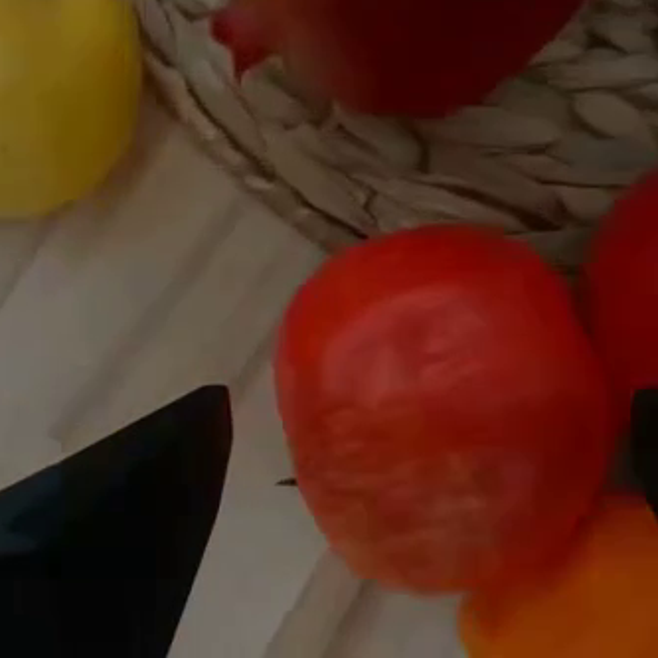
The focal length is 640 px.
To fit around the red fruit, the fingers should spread 6.0 centimeters.
